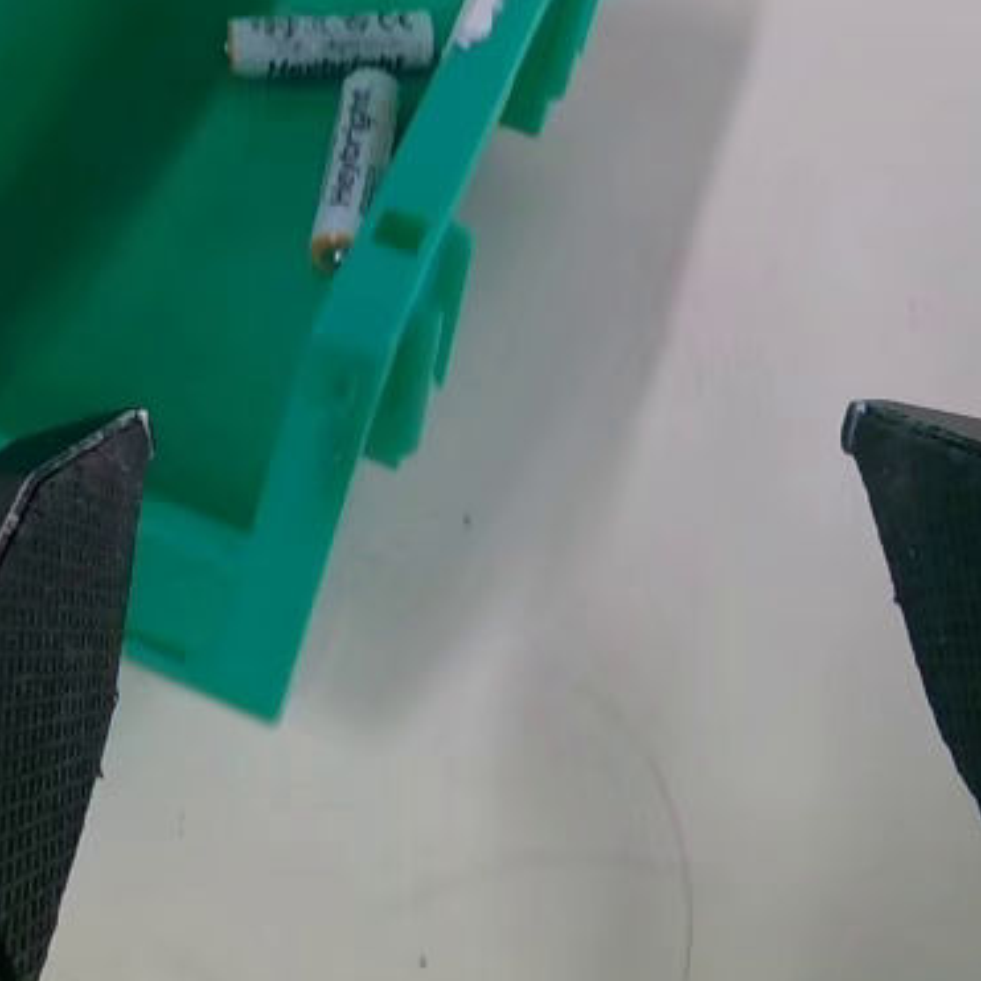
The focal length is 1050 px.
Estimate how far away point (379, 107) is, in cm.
24.4
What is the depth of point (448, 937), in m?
0.17
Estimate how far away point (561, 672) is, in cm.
19.8
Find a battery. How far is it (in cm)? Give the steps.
Position in the image: (281, 46)
Edge pixels: (228, 49), (431, 41)
Apparent span = sqrt((431 - 228)**2 + (49 - 41)**2) = 203 px
Physical span ~ 4.9 cm
Depth = focal length * physical span / apparent span = 1050 * 4.9 / 203 = 25.3 cm
